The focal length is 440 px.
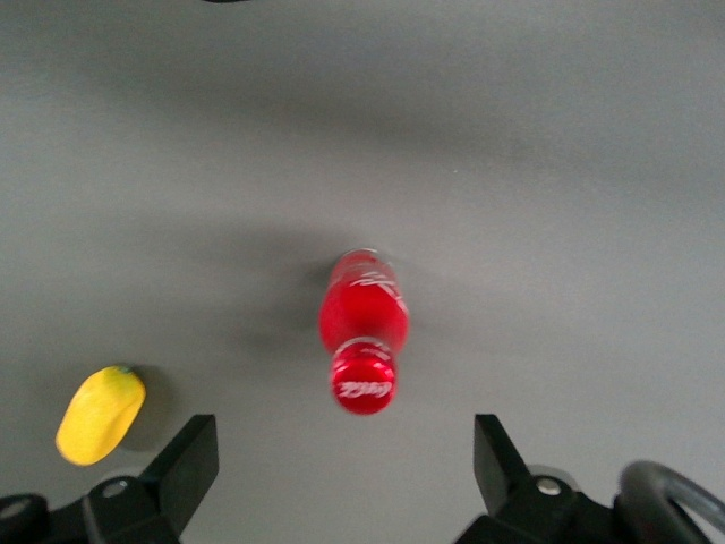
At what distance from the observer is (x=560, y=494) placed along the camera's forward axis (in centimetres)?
9.2

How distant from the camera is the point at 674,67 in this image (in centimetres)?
31.3

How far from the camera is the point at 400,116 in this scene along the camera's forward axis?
31.9 cm

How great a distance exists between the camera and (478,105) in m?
0.318

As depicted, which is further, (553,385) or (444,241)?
(553,385)

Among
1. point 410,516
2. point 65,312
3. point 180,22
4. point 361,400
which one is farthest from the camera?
point 410,516

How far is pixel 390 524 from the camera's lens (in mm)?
394

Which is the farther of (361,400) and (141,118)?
(141,118)

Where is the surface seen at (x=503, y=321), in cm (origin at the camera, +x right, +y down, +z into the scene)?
(11.0, 3.9, 35.4)

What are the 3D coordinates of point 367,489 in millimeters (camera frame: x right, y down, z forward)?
(0, 192, 385)

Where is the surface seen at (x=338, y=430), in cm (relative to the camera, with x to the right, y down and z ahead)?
(-2.5, 13.4, 37.1)

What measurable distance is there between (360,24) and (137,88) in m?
0.166

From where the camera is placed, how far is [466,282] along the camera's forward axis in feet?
1.135

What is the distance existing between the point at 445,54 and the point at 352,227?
14.1cm

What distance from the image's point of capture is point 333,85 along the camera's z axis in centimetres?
31.4

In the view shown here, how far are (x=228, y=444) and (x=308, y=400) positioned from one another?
0.081 m

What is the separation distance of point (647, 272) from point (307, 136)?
0.288 m

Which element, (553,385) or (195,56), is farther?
(553,385)

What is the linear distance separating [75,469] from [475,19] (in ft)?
1.589

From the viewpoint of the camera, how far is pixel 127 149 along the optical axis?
1.048 feet

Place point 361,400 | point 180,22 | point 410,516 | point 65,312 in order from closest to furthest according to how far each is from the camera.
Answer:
point 361,400 < point 180,22 < point 65,312 < point 410,516

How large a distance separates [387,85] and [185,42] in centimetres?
14.6

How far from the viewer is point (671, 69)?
314 mm
